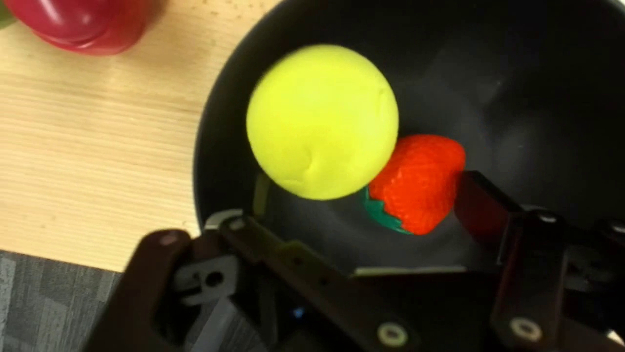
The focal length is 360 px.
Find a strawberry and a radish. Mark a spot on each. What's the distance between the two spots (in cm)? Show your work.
Strawberry: at (424, 181), depth ≈ 15.7 cm
Radish: at (93, 24), depth ≈ 14.4 cm
Gap across the image ≈ 15.1 cm
Depth gap = 15.7 - 14.4 = 1.3 cm
Total distance = √(gap across the image² + depth gap²) = √(15.1² + 1.3²) = 15.2 cm
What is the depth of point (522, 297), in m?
0.076
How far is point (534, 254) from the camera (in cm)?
9.1
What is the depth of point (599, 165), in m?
0.147
